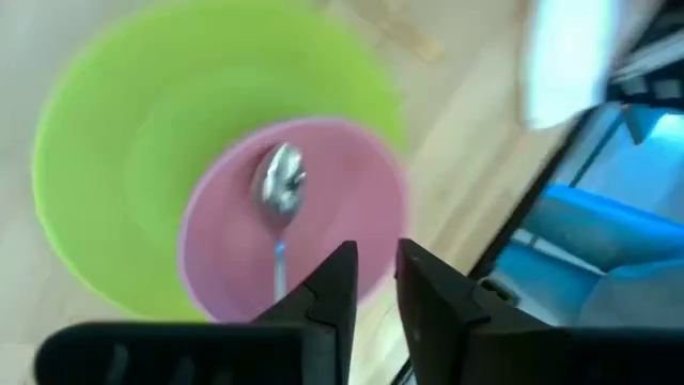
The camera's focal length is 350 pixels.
How far would my fingertips travel in a straight line to get to the spoon at (x=281, y=178) (cm)? Answer in JSON. Answer: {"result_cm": 15.2}
